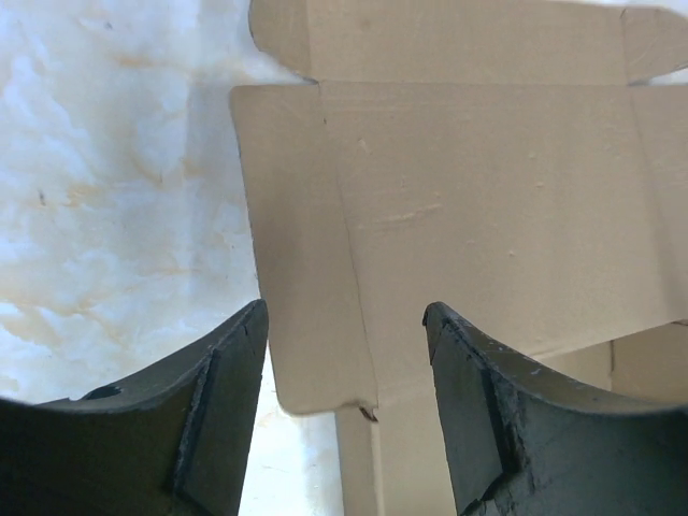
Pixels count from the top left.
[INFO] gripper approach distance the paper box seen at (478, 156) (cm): 14.6
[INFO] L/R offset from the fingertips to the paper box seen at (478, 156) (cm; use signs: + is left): -8.2
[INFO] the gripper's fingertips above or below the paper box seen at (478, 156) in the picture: below
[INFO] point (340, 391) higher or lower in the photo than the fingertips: lower
